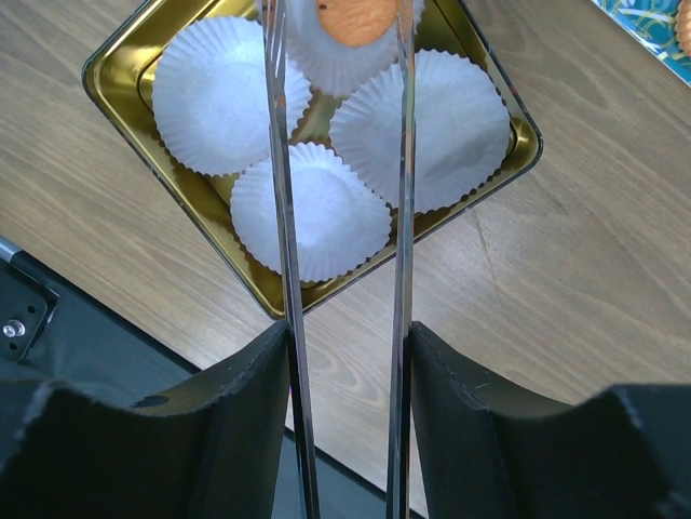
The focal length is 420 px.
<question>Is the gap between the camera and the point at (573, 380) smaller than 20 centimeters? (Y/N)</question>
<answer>N</answer>
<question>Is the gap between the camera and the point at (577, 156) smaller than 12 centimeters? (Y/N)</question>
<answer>N</answer>
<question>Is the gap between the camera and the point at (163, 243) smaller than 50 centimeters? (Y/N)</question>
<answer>Y</answer>
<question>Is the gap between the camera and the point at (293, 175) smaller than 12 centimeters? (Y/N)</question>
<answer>N</answer>
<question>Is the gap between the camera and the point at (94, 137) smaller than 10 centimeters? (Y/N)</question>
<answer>N</answer>
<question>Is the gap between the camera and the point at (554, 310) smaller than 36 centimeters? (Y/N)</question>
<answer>Y</answer>
